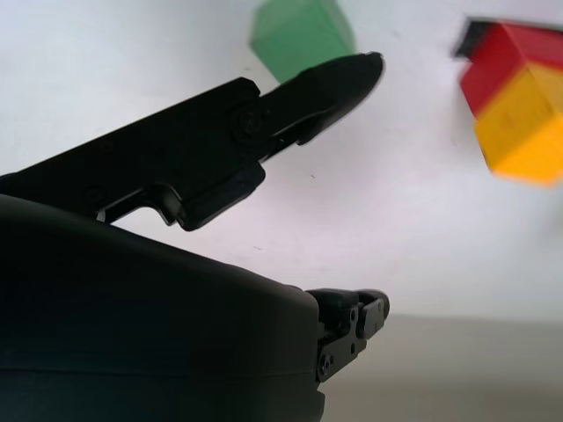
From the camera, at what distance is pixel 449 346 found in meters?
0.926

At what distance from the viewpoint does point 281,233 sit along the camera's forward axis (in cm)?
47.5

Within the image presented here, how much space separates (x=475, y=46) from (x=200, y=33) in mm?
197

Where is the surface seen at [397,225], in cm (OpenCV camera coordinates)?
(14.2, 1.8, 45.2)

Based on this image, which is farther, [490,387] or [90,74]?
[490,387]

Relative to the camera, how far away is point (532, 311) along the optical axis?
2.327ft

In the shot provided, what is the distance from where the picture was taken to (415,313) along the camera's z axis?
0.764 m

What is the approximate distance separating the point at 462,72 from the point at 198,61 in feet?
0.658

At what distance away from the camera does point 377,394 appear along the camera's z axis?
0.866 metres

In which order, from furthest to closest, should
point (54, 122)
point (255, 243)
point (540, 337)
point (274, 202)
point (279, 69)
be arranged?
point (540, 337), point (255, 243), point (274, 202), point (54, 122), point (279, 69)

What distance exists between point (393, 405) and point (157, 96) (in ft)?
2.927

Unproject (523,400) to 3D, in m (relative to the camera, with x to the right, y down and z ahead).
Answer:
(0.607, 0.487, 0.885)

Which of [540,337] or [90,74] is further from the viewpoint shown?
[540,337]

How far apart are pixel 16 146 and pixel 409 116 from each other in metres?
0.383

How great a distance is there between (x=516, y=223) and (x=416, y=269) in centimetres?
17.2

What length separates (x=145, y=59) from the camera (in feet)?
0.860

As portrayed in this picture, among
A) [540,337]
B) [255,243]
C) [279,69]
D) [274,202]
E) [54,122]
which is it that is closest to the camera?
[279,69]

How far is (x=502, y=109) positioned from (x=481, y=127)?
0.70 inches

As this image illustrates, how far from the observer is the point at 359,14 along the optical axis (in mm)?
230

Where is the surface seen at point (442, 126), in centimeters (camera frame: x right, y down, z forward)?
(13.8, -7.7, 30.9)

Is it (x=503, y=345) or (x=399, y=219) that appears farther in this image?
(x=503, y=345)

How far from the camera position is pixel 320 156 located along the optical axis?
13.63 inches

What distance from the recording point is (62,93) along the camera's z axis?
29.1 centimetres
